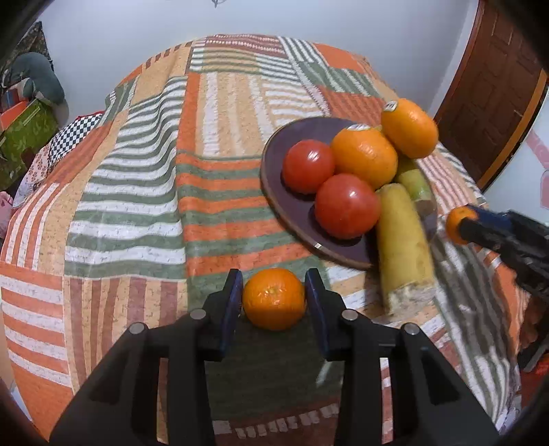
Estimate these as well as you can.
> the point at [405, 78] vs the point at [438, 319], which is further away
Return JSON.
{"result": "point at [405, 78]"}
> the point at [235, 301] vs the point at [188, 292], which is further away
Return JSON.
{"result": "point at [188, 292]"}
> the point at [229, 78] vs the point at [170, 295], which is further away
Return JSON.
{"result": "point at [229, 78]"}
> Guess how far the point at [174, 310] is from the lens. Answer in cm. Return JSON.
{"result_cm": 12.2}
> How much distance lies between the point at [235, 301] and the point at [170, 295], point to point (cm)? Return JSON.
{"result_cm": 6.4}
